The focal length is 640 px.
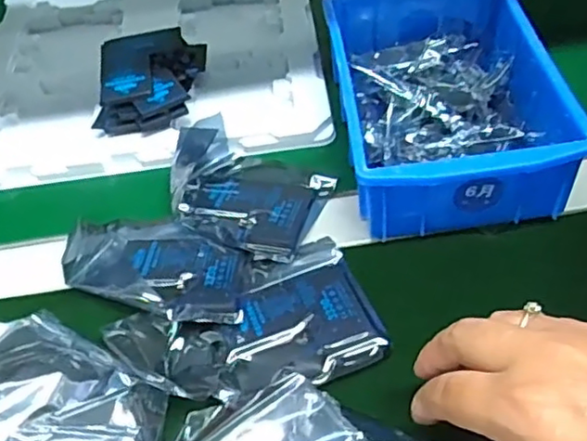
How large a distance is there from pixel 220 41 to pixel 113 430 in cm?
35.3

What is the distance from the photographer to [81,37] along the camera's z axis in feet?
1.936

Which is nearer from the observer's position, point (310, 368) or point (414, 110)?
point (310, 368)

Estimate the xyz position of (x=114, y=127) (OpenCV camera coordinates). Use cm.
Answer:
(-12.8, -6.6, 46.2)

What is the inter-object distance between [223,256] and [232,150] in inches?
3.85

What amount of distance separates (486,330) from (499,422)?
3.8cm

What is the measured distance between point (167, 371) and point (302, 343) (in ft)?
0.241

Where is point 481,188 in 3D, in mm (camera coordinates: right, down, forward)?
(108, -18, 365)

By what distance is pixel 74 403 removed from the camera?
33.2cm

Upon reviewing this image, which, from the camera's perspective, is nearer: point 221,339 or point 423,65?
point 221,339

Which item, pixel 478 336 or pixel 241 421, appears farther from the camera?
pixel 241 421

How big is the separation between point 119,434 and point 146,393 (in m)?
0.026

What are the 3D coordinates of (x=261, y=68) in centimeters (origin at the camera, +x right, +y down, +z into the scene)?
(-2.5, -12.3, 51.7)

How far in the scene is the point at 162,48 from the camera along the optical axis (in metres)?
0.482

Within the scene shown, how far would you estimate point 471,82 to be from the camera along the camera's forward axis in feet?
1.405

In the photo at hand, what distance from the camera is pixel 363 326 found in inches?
13.70

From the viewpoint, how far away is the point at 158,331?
36.2 centimetres

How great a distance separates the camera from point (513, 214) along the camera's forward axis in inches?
14.88

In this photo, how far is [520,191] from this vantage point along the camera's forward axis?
0.366 m

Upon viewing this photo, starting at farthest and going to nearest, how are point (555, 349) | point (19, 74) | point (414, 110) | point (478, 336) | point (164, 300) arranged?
1. point (19, 74)
2. point (414, 110)
3. point (164, 300)
4. point (478, 336)
5. point (555, 349)

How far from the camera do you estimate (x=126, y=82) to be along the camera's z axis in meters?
0.458

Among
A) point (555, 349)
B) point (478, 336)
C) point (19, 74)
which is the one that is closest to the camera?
point (555, 349)

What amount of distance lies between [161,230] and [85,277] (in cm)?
5.6
